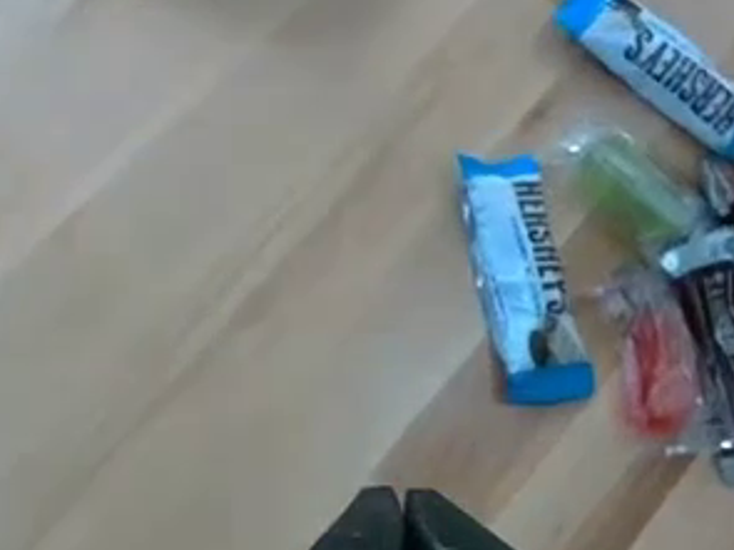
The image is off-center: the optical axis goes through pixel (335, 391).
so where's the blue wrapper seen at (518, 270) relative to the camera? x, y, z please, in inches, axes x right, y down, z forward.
(2.6, -1.7, 11.2)
